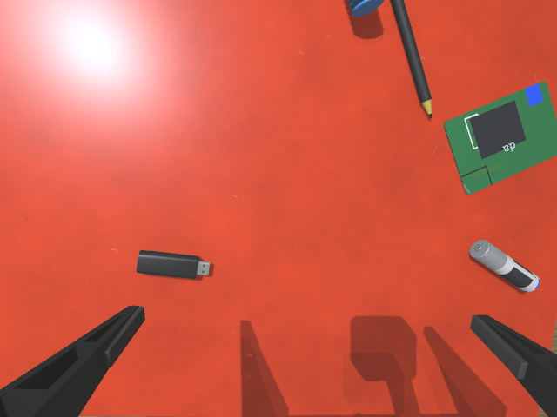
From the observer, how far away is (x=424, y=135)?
0.209 meters

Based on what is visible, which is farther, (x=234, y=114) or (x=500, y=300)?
(x=500, y=300)

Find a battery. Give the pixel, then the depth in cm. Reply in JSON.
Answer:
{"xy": [504, 266], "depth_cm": 21.0}

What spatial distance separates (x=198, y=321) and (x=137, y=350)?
0.131 feet

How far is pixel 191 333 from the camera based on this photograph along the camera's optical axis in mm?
193

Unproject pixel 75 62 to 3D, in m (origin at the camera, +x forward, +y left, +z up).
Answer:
(0.172, 0.113, 0.081)

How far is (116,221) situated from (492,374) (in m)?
0.284

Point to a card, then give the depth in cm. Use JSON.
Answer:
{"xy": [503, 137], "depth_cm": 21.8}

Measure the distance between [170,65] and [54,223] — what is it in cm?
11.2

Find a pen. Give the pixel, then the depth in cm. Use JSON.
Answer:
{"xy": [412, 54], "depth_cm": 19.7}

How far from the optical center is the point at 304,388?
0.208 meters

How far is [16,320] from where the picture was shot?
17.6 centimetres

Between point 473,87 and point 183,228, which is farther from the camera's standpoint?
point 473,87

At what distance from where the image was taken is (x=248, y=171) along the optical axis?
0.192 metres

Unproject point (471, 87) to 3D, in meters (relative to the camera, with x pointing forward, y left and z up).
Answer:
(0.212, -0.132, 0.083)

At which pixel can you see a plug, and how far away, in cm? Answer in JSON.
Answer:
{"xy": [171, 264], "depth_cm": 18.0}

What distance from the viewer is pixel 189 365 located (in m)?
0.194

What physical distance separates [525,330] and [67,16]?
0.366m

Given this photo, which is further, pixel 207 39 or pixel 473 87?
pixel 473 87

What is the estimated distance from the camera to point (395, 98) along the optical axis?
8.03 inches

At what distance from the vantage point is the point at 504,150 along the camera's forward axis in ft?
0.719
